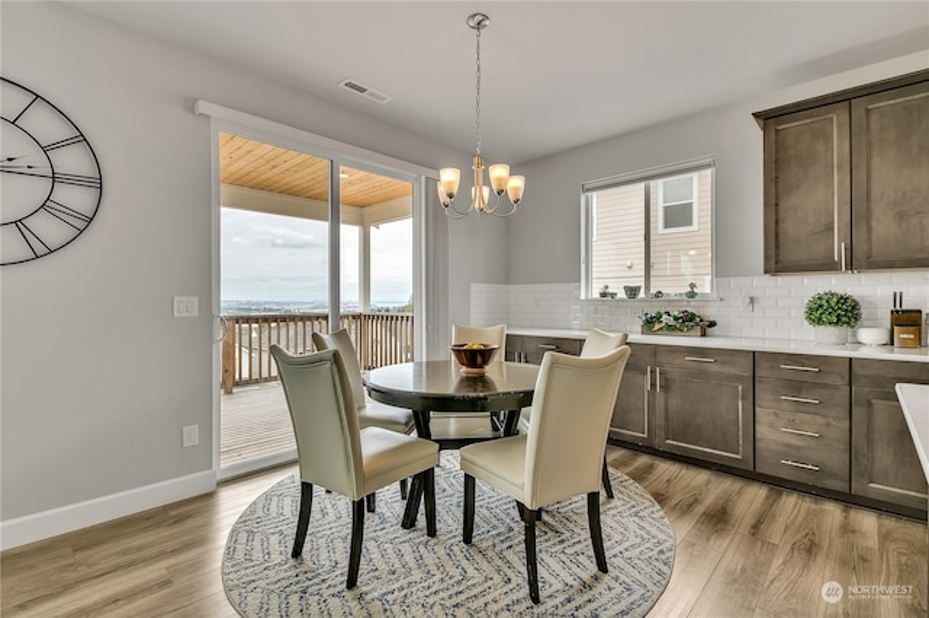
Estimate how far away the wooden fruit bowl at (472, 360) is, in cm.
244.5
